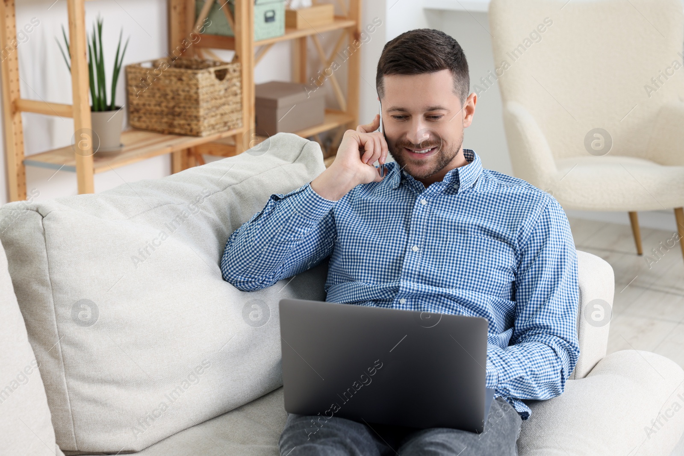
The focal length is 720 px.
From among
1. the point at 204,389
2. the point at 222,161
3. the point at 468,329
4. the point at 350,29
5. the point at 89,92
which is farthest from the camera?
the point at 350,29

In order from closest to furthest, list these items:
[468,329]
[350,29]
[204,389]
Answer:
[468,329]
[204,389]
[350,29]

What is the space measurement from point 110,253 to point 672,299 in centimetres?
217

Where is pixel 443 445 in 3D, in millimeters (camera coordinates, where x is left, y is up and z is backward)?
(-140, -300, -987)

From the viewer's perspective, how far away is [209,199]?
1.31 metres

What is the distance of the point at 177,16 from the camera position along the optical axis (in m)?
2.82

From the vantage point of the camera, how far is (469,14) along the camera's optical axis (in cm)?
356

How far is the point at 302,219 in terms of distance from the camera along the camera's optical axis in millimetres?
1262

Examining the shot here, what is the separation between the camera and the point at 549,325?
1197 millimetres

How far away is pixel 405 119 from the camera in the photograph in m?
1.30

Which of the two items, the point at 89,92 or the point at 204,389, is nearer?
the point at 204,389

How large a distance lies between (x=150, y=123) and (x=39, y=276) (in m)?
1.73

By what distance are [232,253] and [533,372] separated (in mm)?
539

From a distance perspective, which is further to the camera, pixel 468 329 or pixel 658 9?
pixel 658 9

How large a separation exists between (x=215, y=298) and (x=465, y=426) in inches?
17.6

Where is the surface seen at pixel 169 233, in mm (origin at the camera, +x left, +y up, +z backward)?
(285, -10, -1181)

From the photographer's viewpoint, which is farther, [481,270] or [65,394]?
[481,270]

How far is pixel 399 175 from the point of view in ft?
4.52

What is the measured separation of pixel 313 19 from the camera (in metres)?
3.24

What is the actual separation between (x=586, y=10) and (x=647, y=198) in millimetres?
900

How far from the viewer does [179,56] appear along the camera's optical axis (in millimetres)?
2865

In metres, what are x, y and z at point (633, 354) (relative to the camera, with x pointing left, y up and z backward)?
(-0.55, -0.24, -1.34)

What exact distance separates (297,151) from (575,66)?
181cm
